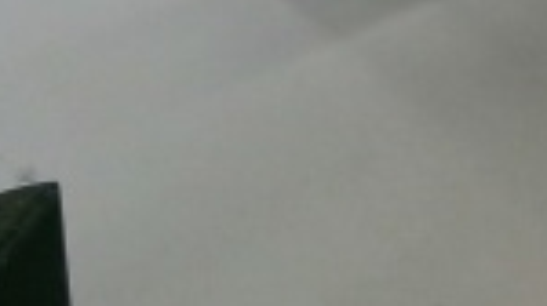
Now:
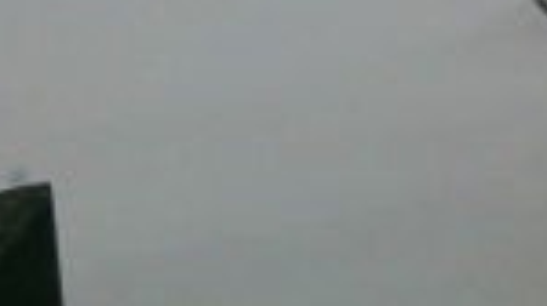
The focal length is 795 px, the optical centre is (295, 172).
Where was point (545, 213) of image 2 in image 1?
[183, 147]
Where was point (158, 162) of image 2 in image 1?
out of view
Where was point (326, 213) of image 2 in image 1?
out of view
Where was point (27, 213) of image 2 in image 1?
on the gripper
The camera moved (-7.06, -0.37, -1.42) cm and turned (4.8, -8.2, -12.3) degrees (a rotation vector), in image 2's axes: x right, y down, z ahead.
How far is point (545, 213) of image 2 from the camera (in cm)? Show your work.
Match in image 1: (183, 147)
Lens distortion: small
Corrected for the turn = (183, 147) rotated by (-4.8, 8.2, 12.3) degrees = (297, 202)
Shift in x = 297 - 545 = -248 px
Pixels from centre = 297 - 295 = 2 px
Depth = (focal length · move right - pixels from centre · move ahead) / shift = (795 · (-7.06) - 2 · (-1.42)) / (-248) = (-5612.7 - (-2.84)) / (-248) = -5609.86 / (-248) = 22.6 cm
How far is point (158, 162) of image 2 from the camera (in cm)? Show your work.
Match in image 1: out of view, so can't triangulate
Estimated depth ≈ 21.6 cm
